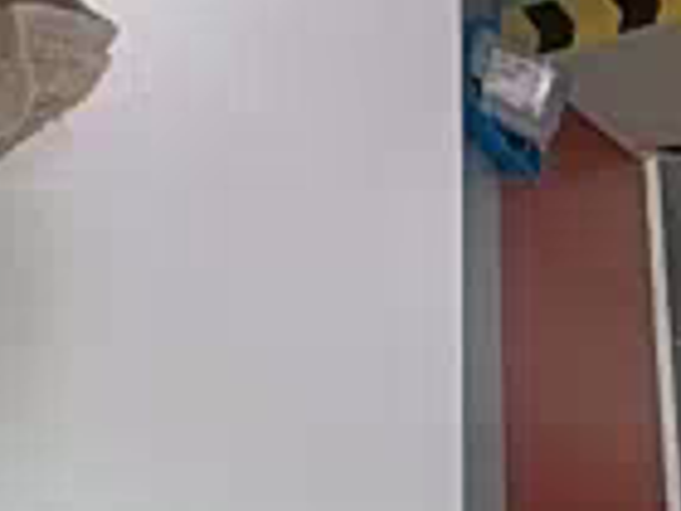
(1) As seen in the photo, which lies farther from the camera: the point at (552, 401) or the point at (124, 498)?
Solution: The point at (552, 401).
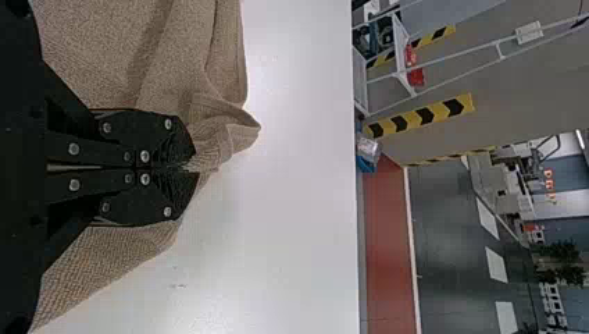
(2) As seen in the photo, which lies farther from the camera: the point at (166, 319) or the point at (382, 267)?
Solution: The point at (382, 267).
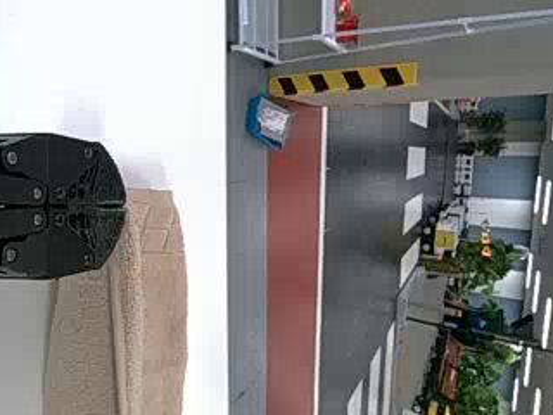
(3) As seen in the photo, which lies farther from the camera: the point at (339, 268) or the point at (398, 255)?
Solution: The point at (398, 255).
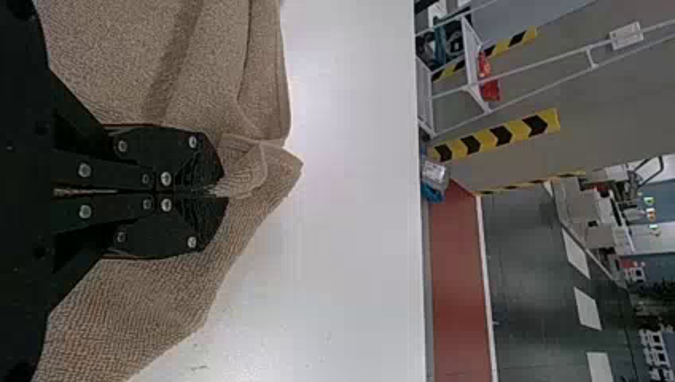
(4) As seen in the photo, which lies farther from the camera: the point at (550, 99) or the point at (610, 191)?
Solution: The point at (610, 191).
